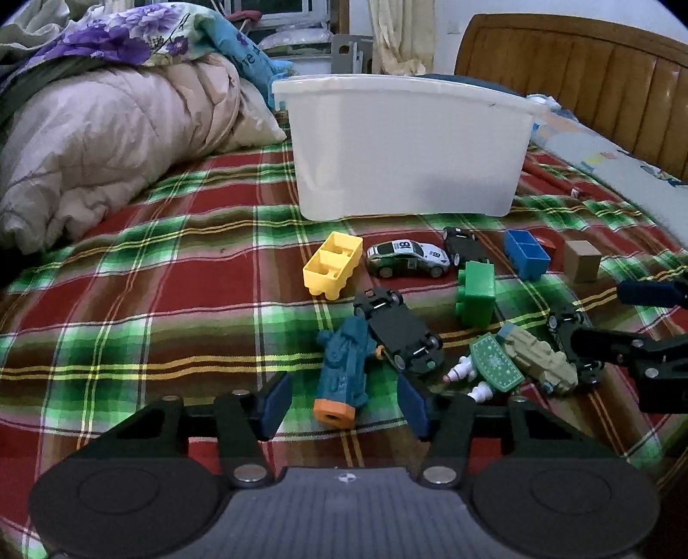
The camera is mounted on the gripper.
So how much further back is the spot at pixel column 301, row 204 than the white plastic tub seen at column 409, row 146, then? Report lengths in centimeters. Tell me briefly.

4.3 cm, approximately.

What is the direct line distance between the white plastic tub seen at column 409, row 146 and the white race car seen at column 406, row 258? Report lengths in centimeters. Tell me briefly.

Just about 11.6 cm.

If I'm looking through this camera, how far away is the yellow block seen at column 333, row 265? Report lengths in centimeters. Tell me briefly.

21.4 cm from the camera.

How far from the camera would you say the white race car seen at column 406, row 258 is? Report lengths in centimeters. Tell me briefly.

22.9 cm.

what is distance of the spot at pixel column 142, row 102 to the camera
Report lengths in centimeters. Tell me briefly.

33.6 cm or so.

